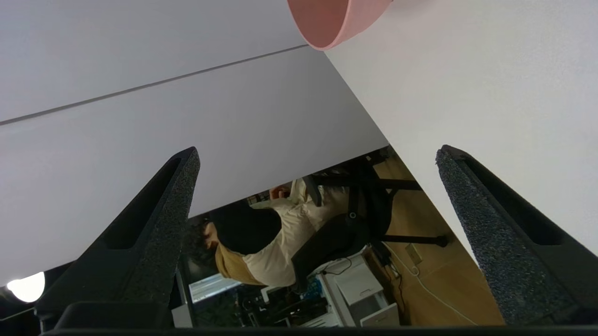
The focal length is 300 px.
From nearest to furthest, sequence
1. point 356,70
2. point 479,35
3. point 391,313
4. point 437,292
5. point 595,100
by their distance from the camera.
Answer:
point 595,100
point 479,35
point 356,70
point 437,292
point 391,313

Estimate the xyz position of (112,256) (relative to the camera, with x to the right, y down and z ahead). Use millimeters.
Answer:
(-43, 21, 70)

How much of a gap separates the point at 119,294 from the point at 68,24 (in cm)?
39.2

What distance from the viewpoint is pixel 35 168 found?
1.496 ft

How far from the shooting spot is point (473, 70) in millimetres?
227

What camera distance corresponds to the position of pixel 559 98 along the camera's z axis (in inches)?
7.00

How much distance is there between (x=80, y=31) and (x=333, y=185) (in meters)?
0.852

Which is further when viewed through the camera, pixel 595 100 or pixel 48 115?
pixel 48 115

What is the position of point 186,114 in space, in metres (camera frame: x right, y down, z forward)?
(-0.180, -0.085, 0.495)

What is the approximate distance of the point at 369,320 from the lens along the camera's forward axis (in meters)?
2.293

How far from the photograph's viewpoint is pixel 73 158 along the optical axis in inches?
18.54

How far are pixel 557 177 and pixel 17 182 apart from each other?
65.9 centimetres

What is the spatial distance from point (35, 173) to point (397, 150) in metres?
0.536

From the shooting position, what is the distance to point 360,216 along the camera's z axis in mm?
1073

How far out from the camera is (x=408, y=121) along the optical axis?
32.0cm

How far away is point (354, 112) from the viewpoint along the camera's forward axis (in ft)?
2.285

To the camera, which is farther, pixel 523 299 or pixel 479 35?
pixel 479 35

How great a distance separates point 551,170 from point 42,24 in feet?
1.590

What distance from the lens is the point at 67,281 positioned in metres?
0.064

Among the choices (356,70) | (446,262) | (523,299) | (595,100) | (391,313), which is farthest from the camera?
(391,313)

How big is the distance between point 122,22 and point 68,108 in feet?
0.497

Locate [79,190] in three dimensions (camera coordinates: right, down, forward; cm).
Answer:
(-38.3, 4.4, 52.7)
